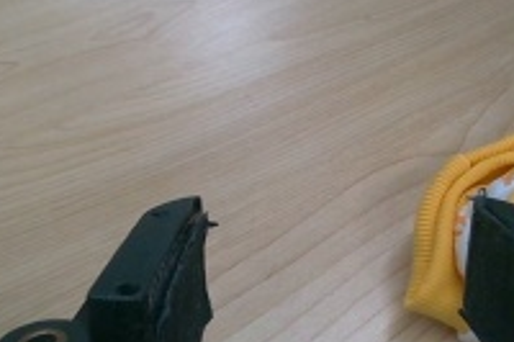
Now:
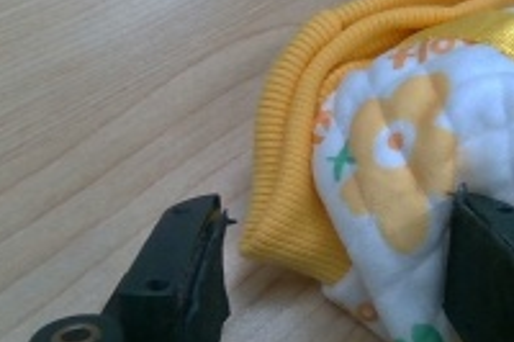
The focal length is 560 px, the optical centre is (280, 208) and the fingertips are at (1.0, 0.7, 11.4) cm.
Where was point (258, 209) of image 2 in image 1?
[418, 279]
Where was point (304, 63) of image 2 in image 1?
[447, 187]
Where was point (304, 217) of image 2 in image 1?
[448, 284]
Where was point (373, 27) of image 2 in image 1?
[491, 164]
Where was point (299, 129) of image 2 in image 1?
[445, 228]
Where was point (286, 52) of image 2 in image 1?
[436, 181]
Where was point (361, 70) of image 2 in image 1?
[483, 189]
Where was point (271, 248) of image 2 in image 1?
[427, 305]
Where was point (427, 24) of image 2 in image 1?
out of view
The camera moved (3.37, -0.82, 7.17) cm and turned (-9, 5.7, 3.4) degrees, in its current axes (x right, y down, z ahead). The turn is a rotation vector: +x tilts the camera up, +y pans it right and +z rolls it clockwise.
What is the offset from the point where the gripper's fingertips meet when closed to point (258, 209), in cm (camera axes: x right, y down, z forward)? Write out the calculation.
Same point in image 1: (418, 279)
Lens distortion: small
Corrected for the turn = (418, 279) rotated by (9, -5.7, -3.4) degrees = (361, 184)
Disparity in x = 361 - 258 = 103 px
Pixels from centre = 361 - 280 = 81 px
Depth = (focal length * move right - pixels from centre * move ahead) / disparity = (560 * 3.37 - 81 * 7.17) / 103 = (1887.2 - 580.77) / 103 = 1306.43 / 103 = 12.7 cm
Right of the camera = (x - centre x) * depth / focal length = (258 - 280) * 12.7 / 560 = -0.5 cm
Down from the camera = (y - centre y) * depth / focal length = (209 - 208) * 12.7 / 560 = 0.0 cm
Offset = (right, down, depth) - fingertips = (-0.5, 0.0, 12.7) - (1.0, 0.7, 11.4) = (-1.5, -0.7, 1.3) cm
Between the fingers? no
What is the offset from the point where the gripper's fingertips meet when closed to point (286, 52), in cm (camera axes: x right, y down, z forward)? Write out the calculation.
Same point in image 1: (436, 181)
Lens distortion: small
Corrected for the turn = (436, 181) rotated by (9, -5.7, -3.4) degrees = (375, 85)
Disparity in x = 375 - 286 = 89 px
Pixels from centre = 375 - 280 = 95 px
Depth = (focal length * move right - pixels from centre * move ahead) / disparity = (560 * 3.37 - 95 * 7.17) / 89 = (1887.2 - 681.15) / 89 = 1206.05 / 89 = 13.6 cm
Right of the camera = (x - centre x) * depth / focal length = (286 - 280) * 13.6 / 560 = 0.1 cm
Down from the camera = (y - centre y) * depth / focal length = (52 - 208) * 13.6 / 560 = -3.8 cm
Offset = (right, down, depth) - fingertips = (0.1, -3.8, 13.6) - (1.0, 0.7, 11.4) = (-0.9, -4.5, 2.2) cm
Between the fingers? no
